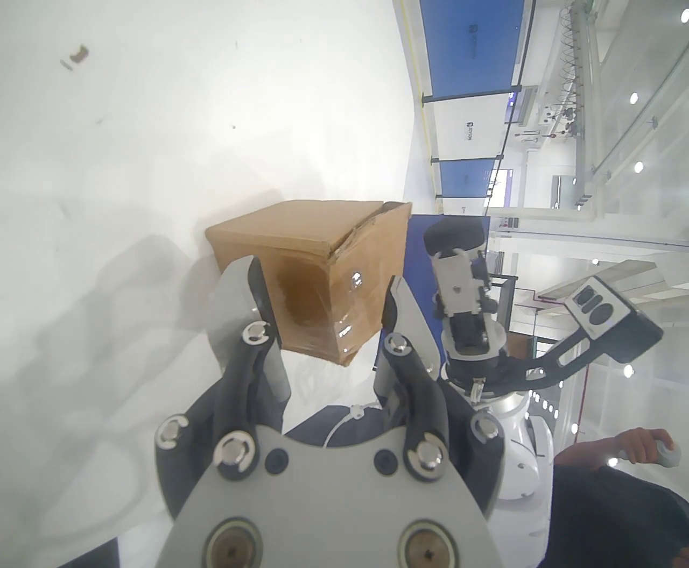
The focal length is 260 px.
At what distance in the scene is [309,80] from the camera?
213mm

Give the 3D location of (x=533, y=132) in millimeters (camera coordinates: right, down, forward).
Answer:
(3996, -3055, 4924)

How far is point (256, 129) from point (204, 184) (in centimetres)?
5.9

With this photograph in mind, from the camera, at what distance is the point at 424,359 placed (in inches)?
3.59

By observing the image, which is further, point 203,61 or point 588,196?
point 588,196

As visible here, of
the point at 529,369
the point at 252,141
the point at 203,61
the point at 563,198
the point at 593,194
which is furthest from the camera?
the point at 563,198

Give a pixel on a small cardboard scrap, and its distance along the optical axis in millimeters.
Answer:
(81,52), 82 millimeters

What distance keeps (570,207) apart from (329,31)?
6887mm

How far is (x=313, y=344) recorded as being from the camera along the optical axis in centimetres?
14.1

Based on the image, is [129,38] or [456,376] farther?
[456,376]

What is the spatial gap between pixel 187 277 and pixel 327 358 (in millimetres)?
88

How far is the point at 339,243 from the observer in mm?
116

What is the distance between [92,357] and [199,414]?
68mm

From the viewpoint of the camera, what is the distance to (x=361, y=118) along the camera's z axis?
1.055 feet

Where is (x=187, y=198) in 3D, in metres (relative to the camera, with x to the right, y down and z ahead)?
(-0.077, -0.044, 0.131)

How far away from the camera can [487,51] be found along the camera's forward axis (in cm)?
254.0

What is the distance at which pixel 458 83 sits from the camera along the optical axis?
3001mm

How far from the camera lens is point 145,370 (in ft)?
0.403
